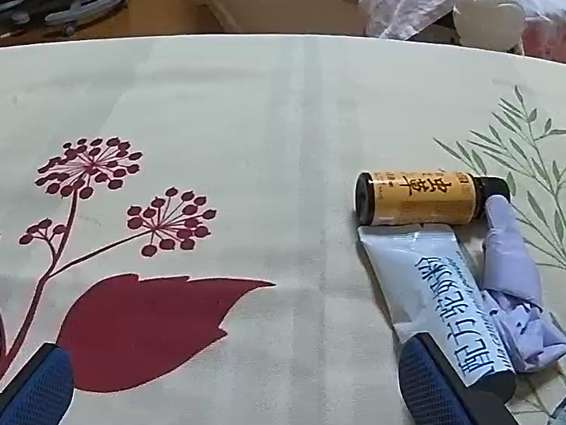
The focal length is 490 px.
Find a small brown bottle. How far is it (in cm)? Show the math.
Location: (390, 197)
Edge pixels: (432, 171), (433, 223)
Span in pixels = √((433 - 432)² + (223 - 171)²) = 52 px
True span ≈ 2.2 cm
Depth = focal length × true span / span in pixels = 490 × 2.2 / 52 = 20.7 cm
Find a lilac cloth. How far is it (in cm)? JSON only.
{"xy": [510, 281], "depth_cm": 16.0}
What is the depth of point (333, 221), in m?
0.214
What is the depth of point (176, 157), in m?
0.255
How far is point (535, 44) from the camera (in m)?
0.564
